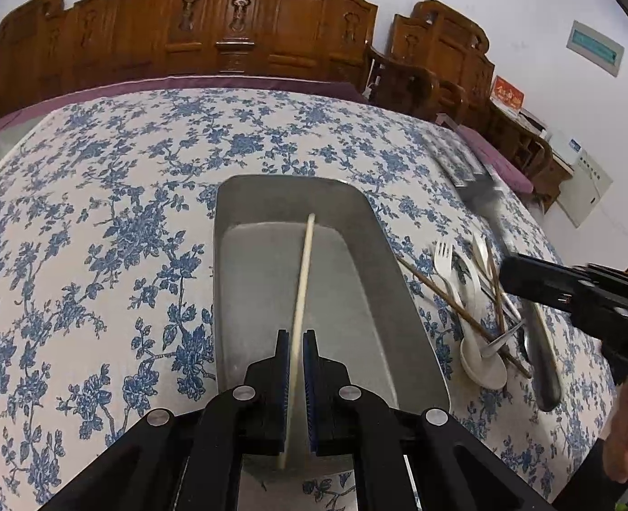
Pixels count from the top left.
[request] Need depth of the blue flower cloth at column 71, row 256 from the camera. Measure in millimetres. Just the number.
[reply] 180
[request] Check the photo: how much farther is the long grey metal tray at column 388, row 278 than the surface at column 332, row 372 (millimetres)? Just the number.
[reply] 110
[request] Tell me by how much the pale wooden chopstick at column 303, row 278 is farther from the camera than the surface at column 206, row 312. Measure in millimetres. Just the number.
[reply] 31
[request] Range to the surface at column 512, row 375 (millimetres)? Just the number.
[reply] 210
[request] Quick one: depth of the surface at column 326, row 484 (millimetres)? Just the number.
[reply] 129
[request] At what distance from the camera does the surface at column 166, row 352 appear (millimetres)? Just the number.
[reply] 160
